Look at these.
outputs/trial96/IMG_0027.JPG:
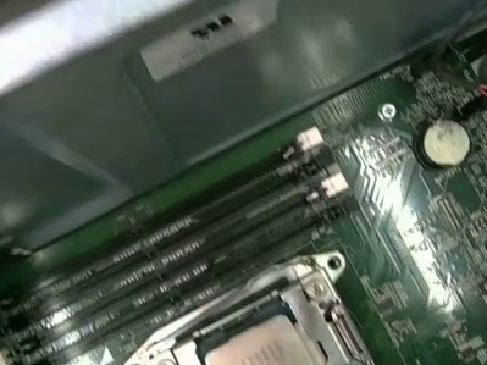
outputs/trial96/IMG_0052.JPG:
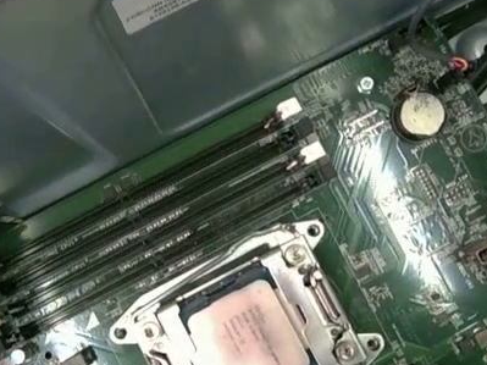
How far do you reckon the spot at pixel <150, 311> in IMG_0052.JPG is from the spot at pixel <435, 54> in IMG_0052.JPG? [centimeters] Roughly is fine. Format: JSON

{"result_cm": 17}

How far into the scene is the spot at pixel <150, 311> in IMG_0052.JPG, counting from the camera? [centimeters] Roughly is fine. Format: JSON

{"result_cm": 20}

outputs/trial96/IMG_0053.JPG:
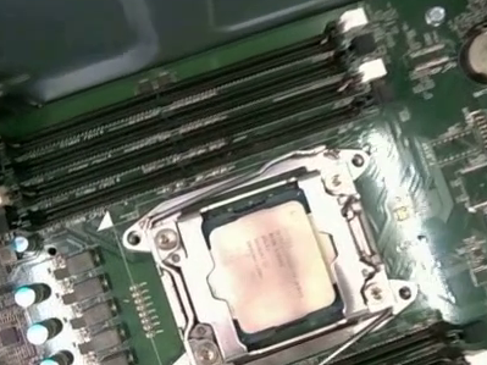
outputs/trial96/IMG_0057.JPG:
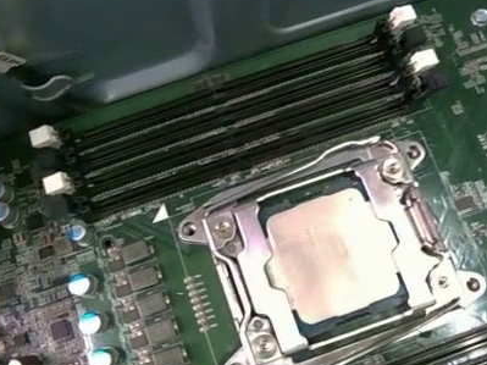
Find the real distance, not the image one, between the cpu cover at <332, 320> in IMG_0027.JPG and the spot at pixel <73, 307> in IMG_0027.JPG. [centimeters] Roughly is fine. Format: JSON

{"result_cm": 11}

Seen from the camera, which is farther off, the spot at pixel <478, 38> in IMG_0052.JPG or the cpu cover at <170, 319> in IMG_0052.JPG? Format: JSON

{"result": "spot at pixel <478, 38> in IMG_0052.JPG"}

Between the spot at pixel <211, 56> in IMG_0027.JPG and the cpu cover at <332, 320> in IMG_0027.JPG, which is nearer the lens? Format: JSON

{"result": "spot at pixel <211, 56> in IMG_0027.JPG"}

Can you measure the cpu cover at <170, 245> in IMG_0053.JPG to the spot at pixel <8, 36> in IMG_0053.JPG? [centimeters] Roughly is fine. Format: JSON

{"result_cm": 9}

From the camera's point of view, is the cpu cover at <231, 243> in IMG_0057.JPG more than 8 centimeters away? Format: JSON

{"result": true}

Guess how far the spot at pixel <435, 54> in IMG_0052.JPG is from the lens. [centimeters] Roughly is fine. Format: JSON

{"result_cm": 22}

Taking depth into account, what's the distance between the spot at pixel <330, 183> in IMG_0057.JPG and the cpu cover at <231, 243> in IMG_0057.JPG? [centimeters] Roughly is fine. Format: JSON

{"result_cm": 4}

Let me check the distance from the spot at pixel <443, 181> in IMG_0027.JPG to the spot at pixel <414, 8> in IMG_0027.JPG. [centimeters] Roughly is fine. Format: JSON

{"result_cm": 8}

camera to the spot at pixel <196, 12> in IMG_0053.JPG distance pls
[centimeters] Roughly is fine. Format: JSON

{"result_cm": 17}

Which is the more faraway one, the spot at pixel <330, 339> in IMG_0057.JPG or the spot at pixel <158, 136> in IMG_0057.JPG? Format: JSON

{"result": "spot at pixel <158, 136> in IMG_0057.JPG"}

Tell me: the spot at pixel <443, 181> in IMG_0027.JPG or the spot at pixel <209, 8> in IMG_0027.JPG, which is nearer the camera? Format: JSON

{"result": "spot at pixel <209, 8> in IMG_0027.JPG"}

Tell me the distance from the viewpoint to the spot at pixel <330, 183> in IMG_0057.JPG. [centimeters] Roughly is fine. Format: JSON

{"result_cm": 19}

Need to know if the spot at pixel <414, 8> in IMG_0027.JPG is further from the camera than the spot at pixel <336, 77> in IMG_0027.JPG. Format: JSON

{"result": false}

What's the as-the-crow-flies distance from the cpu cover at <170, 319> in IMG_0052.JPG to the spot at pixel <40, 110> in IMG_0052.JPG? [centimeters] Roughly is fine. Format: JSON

{"result_cm": 11}

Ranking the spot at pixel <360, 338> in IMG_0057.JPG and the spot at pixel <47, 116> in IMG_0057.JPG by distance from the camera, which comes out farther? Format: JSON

{"result": "spot at pixel <47, 116> in IMG_0057.JPG"}

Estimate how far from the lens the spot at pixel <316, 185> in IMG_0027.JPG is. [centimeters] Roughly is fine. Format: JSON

{"result_cm": 20}

